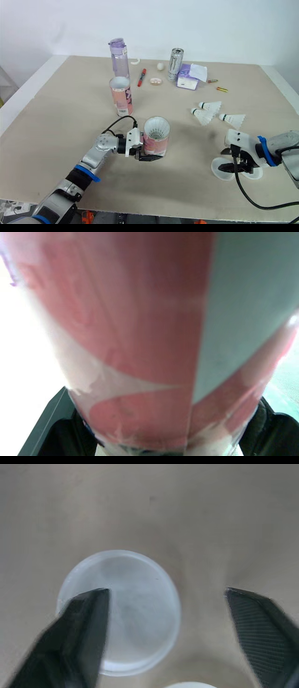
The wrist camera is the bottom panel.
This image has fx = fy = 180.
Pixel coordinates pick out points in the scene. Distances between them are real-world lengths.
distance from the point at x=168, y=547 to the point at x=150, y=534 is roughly 1.3 cm
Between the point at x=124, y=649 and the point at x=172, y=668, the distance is 2.8 cm.
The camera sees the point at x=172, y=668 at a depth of 10.0 cm.
